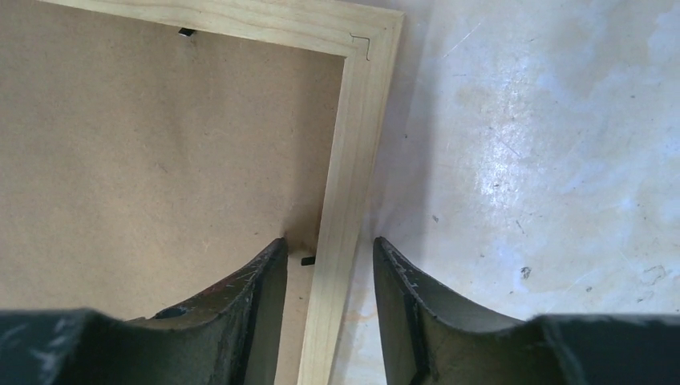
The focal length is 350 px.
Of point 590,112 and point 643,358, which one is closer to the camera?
point 643,358

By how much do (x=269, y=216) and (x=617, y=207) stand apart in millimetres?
134

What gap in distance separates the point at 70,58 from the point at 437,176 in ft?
0.501

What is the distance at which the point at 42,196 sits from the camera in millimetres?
170

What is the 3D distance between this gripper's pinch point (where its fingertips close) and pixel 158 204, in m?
0.081

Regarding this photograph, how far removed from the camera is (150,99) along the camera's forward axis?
137 mm

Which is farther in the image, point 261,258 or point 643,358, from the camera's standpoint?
point 261,258

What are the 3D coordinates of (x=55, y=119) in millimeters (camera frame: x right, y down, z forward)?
(-125, -33, 150)

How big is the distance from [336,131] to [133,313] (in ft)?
0.529

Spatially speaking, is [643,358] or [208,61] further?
[208,61]

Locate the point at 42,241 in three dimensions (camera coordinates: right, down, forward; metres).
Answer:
(-0.160, 0.025, 0.184)

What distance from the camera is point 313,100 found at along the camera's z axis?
12.5 centimetres

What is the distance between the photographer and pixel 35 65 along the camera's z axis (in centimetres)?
14.1

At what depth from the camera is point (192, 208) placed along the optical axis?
0.507ft

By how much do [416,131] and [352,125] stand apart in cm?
2.5

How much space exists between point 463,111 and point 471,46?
0.021 metres

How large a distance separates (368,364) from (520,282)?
0.290 feet

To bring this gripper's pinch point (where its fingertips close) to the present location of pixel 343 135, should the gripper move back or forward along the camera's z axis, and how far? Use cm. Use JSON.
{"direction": "back", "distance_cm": 2.6}

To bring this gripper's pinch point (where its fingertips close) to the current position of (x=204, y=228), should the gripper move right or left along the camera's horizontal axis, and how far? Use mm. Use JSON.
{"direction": "left", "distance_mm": 58}

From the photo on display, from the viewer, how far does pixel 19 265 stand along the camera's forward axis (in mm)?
196

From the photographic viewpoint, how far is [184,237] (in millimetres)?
162

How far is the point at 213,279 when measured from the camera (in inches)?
6.70

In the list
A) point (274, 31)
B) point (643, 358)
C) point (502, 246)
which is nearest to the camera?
point (643, 358)

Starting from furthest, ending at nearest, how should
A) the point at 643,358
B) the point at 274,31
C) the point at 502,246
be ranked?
the point at 502,246 > the point at 274,31 > the point at 643,358

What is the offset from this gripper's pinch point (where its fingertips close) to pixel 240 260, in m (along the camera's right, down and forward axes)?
(-0.042, 0.010, 0.013)

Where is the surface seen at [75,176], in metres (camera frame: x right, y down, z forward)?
(-0.124, -0.009, 0.161)

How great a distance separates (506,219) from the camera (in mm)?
136
